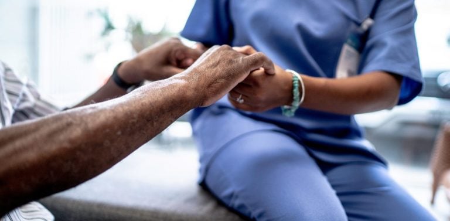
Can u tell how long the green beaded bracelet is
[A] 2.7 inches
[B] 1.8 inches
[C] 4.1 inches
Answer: [A] 2.7 inches
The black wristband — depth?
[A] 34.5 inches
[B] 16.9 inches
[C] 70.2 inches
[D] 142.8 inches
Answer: [A] 34.5 inches
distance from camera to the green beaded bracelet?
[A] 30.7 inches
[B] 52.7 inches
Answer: [A] 30.7 inches
